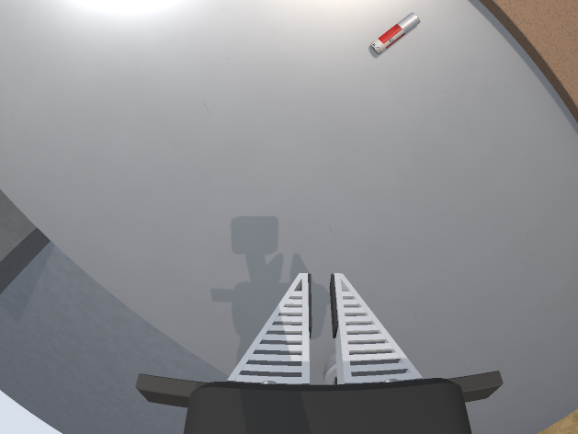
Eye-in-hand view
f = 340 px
### For this image, determine the depth of the battery at (395, 33). Report lengths in cm. Roughly is fine.
approximately 22 centimeters

### What's the camera depth reading for the box at (564, 30) in cm? Roughly is fine.
approximately 19 centimeters

### Let me know the depth of the spot at (449, 23). Report lengths in cm. Roughly is fine.
approximately 22 centimeters

### Along the viewing direction, how far away is the spot at (545, 357) in cm? Roughly is fine.
approximately 43 centimeters

### I'd like to know the distance between the spot at (449, 23) and the battery at (395, 33). Report lengths in cm. Roughly is fine.
approximately 5 centimeters

